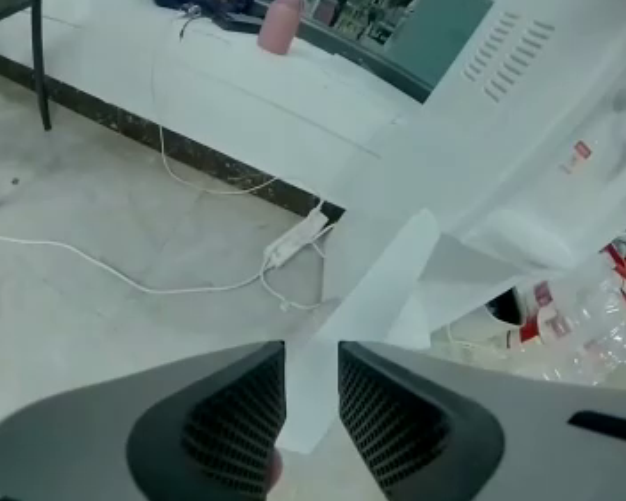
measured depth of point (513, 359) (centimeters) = 61.9
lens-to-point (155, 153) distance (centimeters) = 69.2
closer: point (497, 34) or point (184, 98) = point (497, 34)
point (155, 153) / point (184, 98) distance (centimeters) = 21.7
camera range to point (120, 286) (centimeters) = 49.1
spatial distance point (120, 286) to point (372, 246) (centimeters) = 51.1
